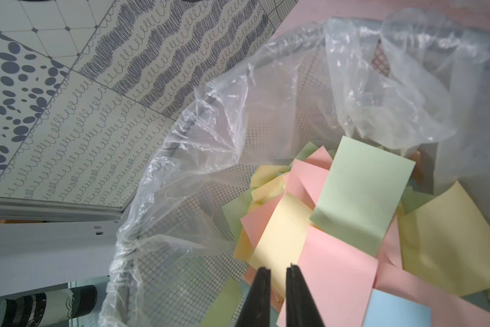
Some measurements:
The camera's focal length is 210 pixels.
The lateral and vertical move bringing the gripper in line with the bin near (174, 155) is 7.3 cm to the left and 2.3 cm up.
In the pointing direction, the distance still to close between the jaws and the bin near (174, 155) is 7.0 cm.
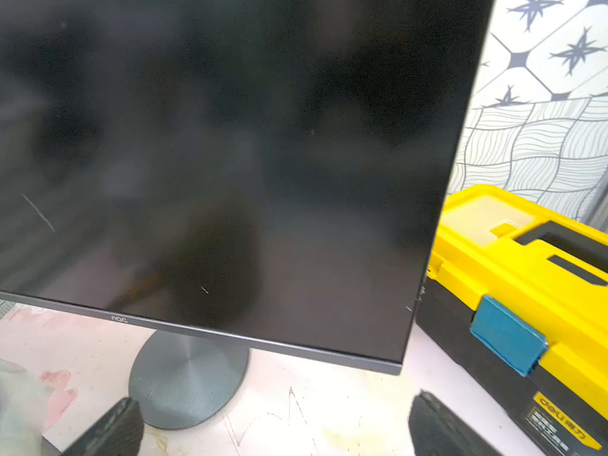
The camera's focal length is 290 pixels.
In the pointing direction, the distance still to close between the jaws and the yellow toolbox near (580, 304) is 15.7 cm.
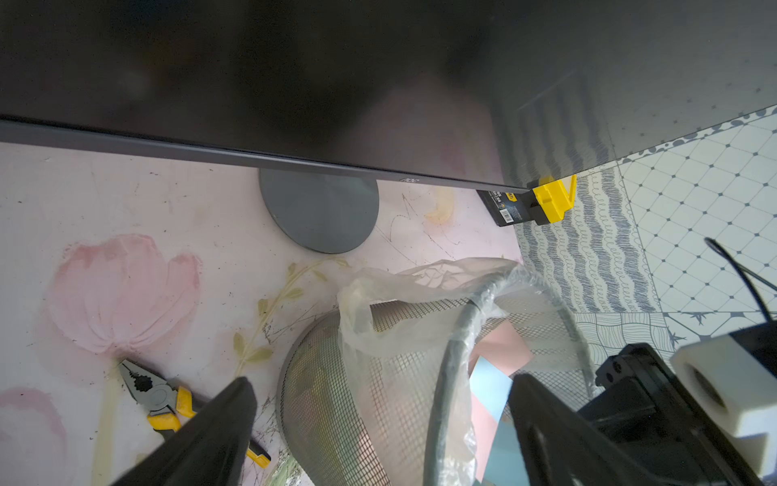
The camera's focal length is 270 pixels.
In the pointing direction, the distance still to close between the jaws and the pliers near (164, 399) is 9.9 cm.
